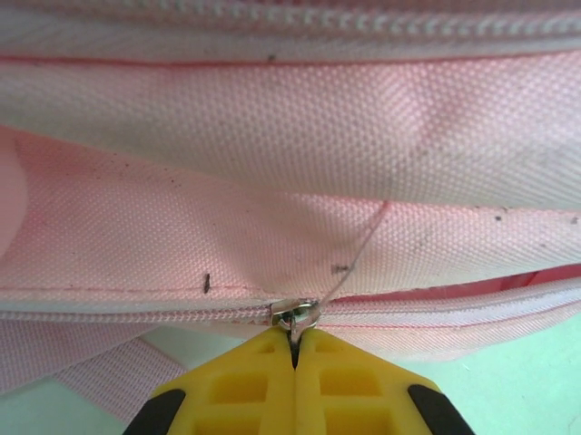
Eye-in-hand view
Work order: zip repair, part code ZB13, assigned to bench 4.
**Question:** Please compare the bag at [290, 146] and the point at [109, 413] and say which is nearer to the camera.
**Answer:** the bag at [290, 146]

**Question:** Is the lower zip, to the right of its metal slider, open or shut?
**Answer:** open

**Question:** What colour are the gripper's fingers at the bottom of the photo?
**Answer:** yellow

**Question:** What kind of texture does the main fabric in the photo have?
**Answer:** a woven, bumpy weave

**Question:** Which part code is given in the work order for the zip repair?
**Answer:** ZB13

